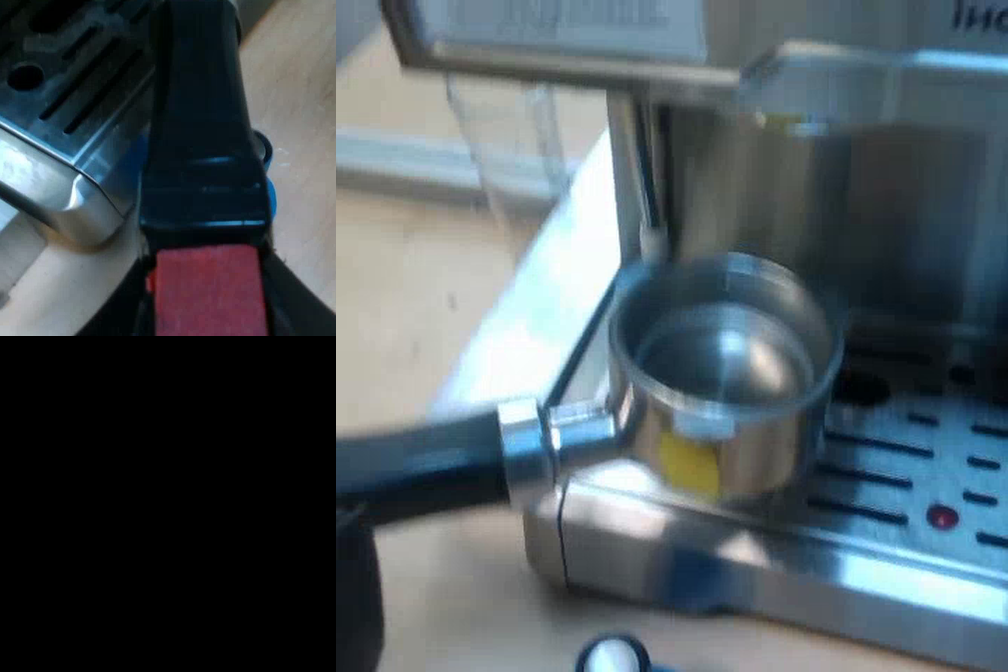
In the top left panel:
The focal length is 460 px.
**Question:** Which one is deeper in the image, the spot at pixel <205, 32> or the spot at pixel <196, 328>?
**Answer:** the spot at pixel <205, 32>

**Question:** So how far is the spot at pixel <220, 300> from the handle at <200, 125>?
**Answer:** 4 cm

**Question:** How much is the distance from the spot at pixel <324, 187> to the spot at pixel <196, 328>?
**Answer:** 21 cm

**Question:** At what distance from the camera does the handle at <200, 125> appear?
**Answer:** 11 cm

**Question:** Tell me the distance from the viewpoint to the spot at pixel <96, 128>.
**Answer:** 23 cm

